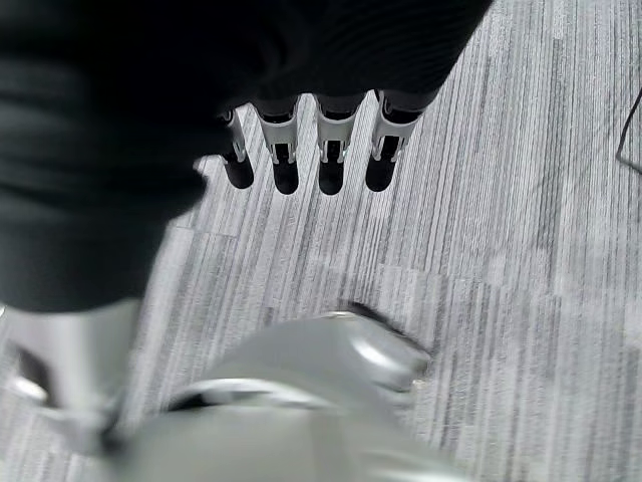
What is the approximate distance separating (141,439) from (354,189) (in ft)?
1.94

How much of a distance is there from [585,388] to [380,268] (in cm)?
37.0

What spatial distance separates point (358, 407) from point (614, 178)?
660mm

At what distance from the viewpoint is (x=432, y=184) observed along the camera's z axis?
2.050 ft

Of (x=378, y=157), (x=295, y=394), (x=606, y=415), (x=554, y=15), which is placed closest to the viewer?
(x=378, y=157)

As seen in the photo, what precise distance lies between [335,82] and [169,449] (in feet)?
0.51

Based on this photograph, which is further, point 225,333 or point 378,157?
point 225,333

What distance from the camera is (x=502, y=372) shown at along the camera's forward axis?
1.748 feet

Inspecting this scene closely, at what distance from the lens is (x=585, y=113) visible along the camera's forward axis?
58.8cm

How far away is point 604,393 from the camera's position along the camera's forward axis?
49.3 centimetres

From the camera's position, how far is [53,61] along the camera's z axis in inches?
1.68

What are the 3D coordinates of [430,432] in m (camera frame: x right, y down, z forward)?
(0.215, 0.299, 0.540)

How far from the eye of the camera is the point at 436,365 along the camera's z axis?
21.96 inches

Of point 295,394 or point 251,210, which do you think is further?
point 251,210

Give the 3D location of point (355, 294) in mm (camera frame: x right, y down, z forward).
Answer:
(100, 74, 615)

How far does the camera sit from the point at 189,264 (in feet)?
2.37

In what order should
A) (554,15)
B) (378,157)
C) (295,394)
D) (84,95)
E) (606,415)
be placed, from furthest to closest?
(554,15) → (606,415) → (295,394) → (378,157) → (84,95)

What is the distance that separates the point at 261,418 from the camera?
167 mm

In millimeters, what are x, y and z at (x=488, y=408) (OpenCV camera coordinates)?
(306, 252, 527)

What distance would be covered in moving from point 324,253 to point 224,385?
477mm

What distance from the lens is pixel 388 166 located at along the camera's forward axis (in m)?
0.17

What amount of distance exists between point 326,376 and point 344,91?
25.7 cm

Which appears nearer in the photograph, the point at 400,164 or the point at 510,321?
the point at 510,321
